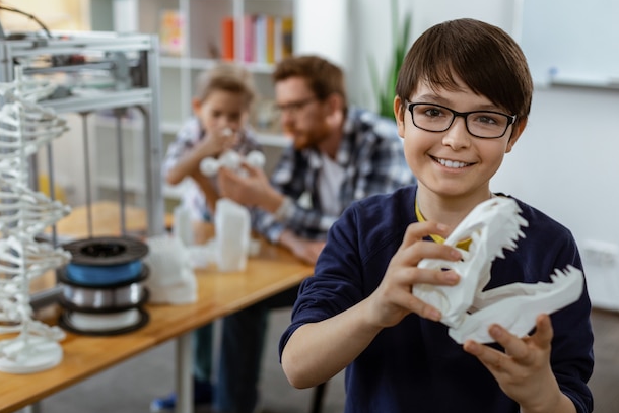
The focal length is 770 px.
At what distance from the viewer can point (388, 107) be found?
11.1 ft

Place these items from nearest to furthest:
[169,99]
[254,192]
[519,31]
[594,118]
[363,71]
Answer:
[519,31] < [594,118] < [254,192] < [363,71] < [169,99]

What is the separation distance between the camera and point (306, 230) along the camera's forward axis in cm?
218

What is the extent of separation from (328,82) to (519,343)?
5.37 ft

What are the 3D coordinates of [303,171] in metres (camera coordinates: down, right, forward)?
(-0.11, -0.02, 2.36)

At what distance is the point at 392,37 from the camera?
3480mm

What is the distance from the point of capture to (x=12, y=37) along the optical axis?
1515mm

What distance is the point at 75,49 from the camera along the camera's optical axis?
1.60 m

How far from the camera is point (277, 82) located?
2308 millimetres

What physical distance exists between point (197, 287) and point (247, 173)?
17.6 inches

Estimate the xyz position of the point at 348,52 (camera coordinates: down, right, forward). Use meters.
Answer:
(-0.74, 0.19, 3.69)

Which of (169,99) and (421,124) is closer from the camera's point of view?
(421,124)

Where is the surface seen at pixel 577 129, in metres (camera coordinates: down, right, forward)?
(-0.16, 0.56, 1.60)

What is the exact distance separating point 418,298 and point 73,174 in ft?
13.6

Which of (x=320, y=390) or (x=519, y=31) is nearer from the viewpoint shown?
(x=519, y=31)

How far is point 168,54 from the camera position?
4450 millimetres

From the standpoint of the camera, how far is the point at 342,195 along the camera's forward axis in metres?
2.27

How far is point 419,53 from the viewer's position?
0.90 meters

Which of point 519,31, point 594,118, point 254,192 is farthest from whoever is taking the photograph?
point 254,192

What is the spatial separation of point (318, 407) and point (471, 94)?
1601 millimetres

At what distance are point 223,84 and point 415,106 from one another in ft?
5.18

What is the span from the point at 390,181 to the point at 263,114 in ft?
6.43

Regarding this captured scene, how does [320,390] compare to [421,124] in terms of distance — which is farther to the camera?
[320,390]
